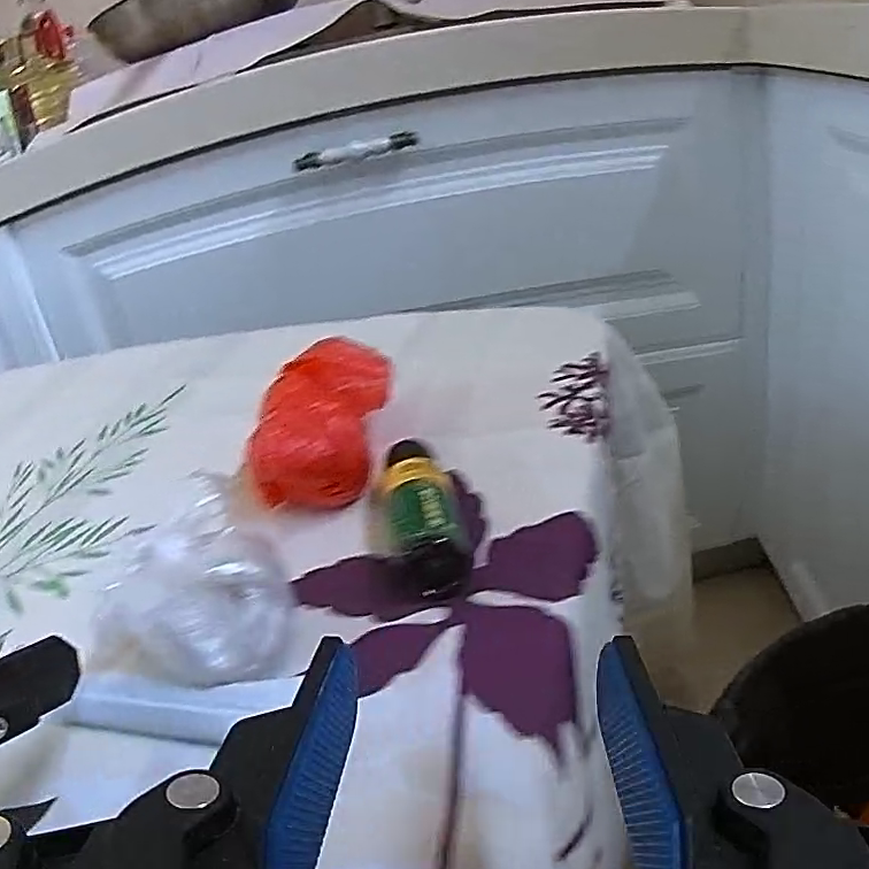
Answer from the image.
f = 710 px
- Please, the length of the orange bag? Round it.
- Best guess, 7 cm.
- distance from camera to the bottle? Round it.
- Looks like 22 cm.
